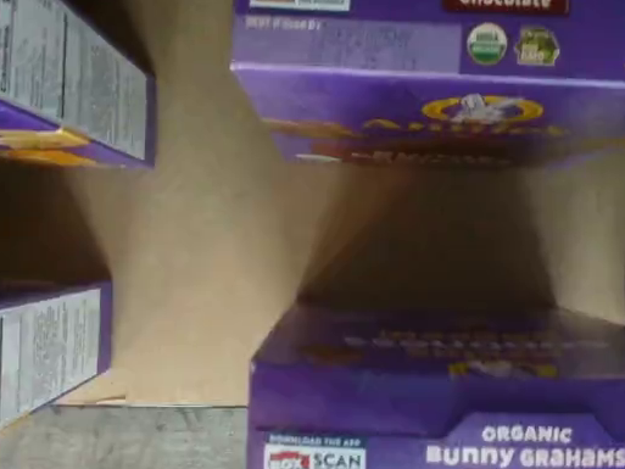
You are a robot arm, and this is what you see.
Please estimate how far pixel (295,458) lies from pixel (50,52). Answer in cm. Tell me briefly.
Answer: As the crow flies, pixel (295,458) to pixel (50,52) is 15.5 cm.
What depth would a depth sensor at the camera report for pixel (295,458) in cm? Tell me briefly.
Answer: The depth of pixel (295,458) is 17.9 cm.
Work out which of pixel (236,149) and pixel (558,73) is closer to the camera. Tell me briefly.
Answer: Of pixel (558,73) and pixel (236,149), the one nearer the lens is pixel (558,73).
